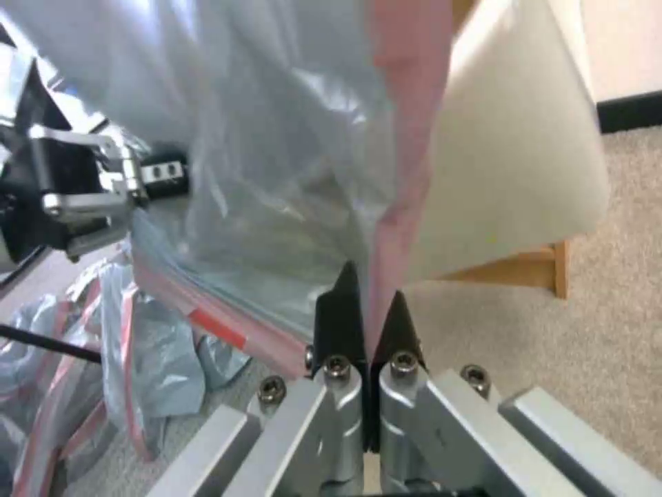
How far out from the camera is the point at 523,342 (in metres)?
0.489

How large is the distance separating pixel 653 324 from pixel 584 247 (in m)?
0.130

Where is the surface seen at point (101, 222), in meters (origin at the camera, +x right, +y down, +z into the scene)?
(-0.158, -0.014, 0.229)

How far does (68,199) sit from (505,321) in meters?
0.545

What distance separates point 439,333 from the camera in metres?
0.552

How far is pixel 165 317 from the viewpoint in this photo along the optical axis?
703mm

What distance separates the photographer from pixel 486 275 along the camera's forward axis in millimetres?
568

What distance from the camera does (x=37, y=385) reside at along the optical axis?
0.721 meters

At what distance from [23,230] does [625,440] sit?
584 mm

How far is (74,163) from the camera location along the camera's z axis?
7.93 inches

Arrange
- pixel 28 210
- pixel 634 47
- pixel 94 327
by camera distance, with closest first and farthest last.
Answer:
pixel 28 210
pixel 634 47
pixel 94 327

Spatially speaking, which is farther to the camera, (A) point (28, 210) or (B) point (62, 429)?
(B) point (62, 429)

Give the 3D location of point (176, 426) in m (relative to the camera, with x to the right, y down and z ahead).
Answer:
(-0.313, 0.269, 0.675)

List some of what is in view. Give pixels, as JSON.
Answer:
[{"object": "pink rim band", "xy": [407, 138]}]

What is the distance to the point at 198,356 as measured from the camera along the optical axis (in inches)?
26.56

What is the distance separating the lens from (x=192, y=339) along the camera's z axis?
670mm

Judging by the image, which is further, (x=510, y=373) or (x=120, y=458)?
(x=120, y=458)

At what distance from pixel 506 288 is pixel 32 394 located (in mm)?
961
